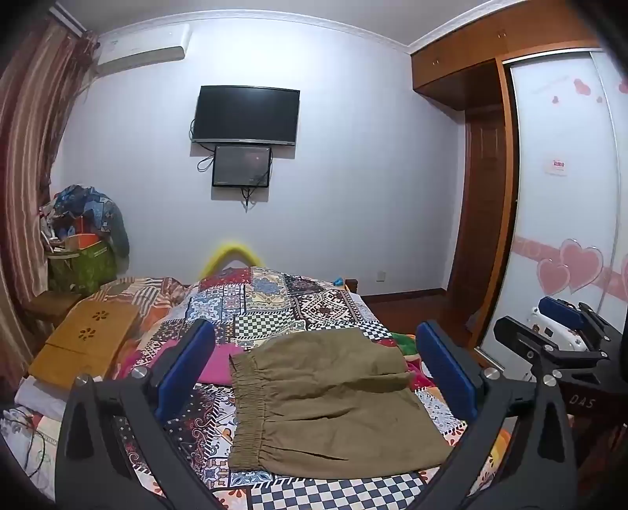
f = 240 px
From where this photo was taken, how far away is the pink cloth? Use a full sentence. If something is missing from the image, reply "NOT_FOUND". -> The distance from the camera to the pink cloth is 55.2 cm.
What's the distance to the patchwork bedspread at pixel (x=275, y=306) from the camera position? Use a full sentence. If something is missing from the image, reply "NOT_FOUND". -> The estimated depth of the patchwork bedspread at pixel (x=275, y=306) from the camera is 85.0 cm.
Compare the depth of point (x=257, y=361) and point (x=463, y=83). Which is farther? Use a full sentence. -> Of point (x=257, y=361) and point (x=463, y=83), the one sitting further away is point (x=463, y=83).
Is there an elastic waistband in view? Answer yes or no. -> Yes
